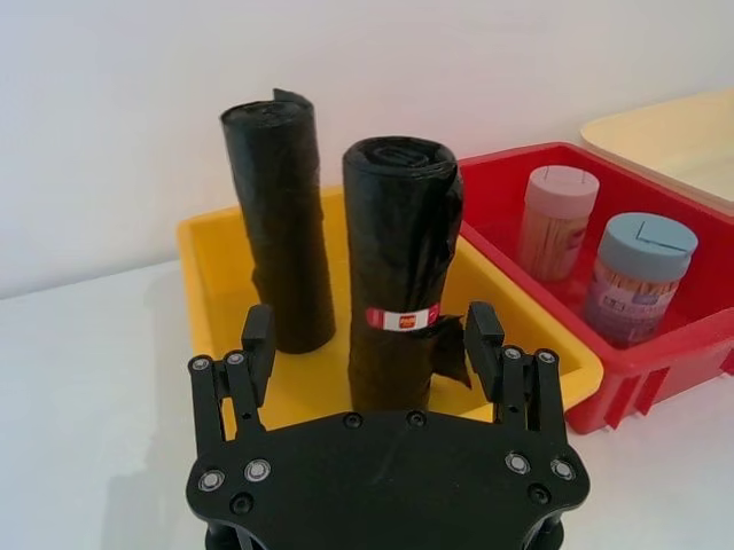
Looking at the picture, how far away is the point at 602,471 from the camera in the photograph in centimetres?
25.5

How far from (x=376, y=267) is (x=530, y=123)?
0.412m

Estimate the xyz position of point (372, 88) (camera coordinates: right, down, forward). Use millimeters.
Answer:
(6, -183, 437)

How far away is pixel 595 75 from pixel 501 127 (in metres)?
0.127

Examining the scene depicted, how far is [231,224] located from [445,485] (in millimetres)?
315

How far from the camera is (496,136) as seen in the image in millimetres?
520

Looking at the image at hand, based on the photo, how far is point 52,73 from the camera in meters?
0.343

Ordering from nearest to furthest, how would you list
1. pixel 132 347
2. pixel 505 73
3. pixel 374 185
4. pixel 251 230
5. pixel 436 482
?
pixel 436 482 → pixel 374 185 → pixel 251 230 → pixel 132 347 → pixel 505 73

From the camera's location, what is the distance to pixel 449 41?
1.435 ft

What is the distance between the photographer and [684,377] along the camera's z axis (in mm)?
291

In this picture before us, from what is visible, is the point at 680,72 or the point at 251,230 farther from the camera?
the point at 680,72

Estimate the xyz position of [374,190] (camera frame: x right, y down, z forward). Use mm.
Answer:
(3, -35, 181)

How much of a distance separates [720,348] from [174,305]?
0.404 meters

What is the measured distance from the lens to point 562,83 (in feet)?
1.669

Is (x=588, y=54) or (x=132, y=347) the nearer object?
(x=132, y=347)

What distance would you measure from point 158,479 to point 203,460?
0.202 metres

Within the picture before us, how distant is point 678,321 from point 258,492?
0.383 meters

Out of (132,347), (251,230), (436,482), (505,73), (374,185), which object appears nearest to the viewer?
(436,482)

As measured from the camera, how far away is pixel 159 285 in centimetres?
43.0

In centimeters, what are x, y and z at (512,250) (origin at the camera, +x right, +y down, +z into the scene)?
(14.8, -2.7, 45.6)

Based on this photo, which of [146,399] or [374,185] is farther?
[146,399]

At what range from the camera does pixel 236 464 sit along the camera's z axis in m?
0.106

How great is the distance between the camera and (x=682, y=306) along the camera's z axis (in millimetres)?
373
